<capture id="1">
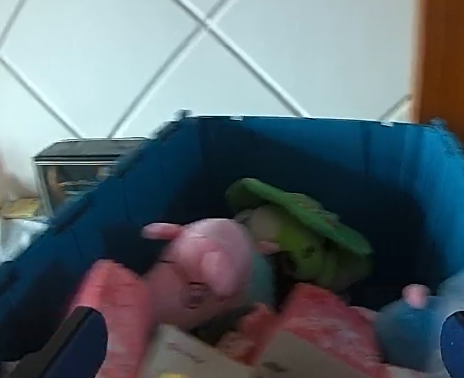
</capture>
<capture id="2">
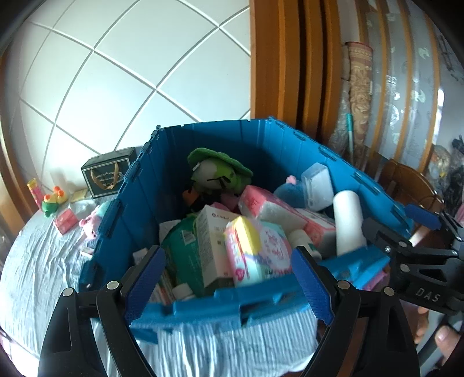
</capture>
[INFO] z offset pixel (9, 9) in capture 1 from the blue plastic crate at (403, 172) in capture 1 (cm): 28.0
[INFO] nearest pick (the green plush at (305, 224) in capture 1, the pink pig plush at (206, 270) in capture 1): pink pig plush
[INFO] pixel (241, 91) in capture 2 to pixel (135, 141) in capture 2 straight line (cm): 56.4
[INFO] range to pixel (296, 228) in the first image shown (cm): 48.3
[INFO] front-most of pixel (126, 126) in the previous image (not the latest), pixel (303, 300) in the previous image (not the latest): pixel (303, 300) in the previous image (not the latest)
